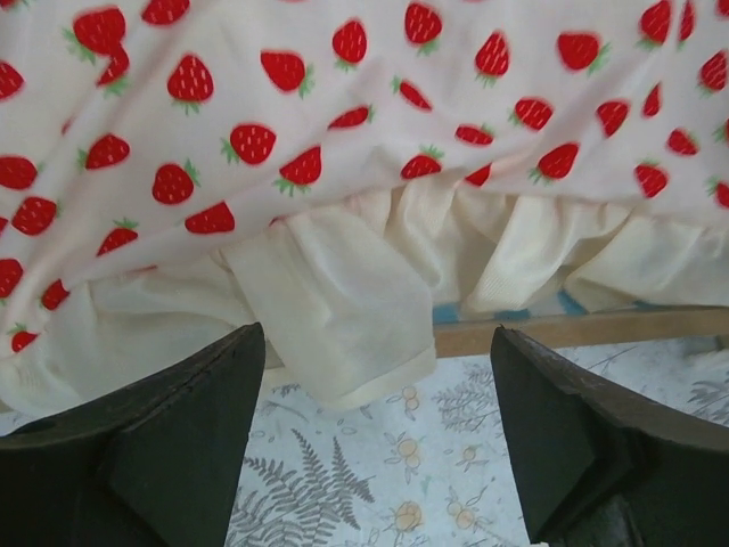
**Question:** How far is the surface at (685,401) from where the picture was taken?
A. 630 mm
B. 344 mm
**Answer:** B

**Question:** I need to know: is the surface at (181,217) over 400 mm from the camera?
A. Yes
B. No
**Answer:** B

**Question:** Which sits in front relative to the camera, the surface at (550,209) or the surface at (215,225)?
A. the surface at (215,225)
B. the surface at (550,209)
**Answer:** A

**Question:** Tell me the distance from the viewpoint to the surface at (145,352).
A. 637 mm
B. 102 mm
C. 346 mm
D. 188 mm
**Answer:** D

**Question:** How much is the distance from the surface at (685,401) to the surface at (46,359)?
A. 393 mm
B. 184 mm
**Answer:** A

**Question:** quick q: the surface at (382,64) under 320 mm from the cam?
A. Yes
B. No
**Answer:** A

**Question:** For this image, determine the depth of the surface at (46,359).
A. 127 mm
B. 196 mm
C. 82 mm
**Answer:** B

**Question:** Determine the distance from the surface at (181,217) to the surface at (382,64).
A. 100 mm
B. 39 mm
C. 62 mm
D. 24 mm
**Answer:** A

